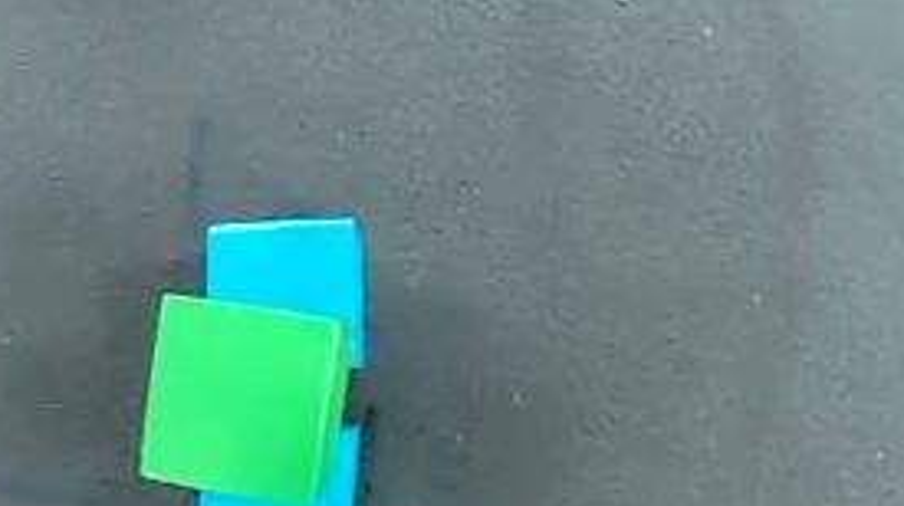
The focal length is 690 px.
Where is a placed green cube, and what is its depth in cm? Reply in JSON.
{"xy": [244, 395], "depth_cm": 10.9}
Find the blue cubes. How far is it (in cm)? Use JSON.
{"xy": [284, 287], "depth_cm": 13.9}
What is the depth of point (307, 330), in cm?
10.9
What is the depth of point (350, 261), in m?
0.14
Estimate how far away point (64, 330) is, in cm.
17.1
